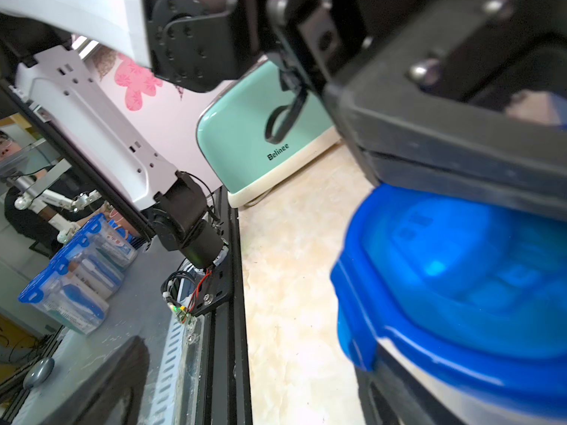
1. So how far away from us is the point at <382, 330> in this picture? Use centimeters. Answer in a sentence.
The distance from the camera to the point at <382, 330> is 8.1 centimeters.
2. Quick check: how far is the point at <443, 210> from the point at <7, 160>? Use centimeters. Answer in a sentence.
The point at <443, 210> and the point at <7, 160> are 96.4 centimeters apart.
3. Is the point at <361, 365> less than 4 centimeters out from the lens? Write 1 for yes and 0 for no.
0
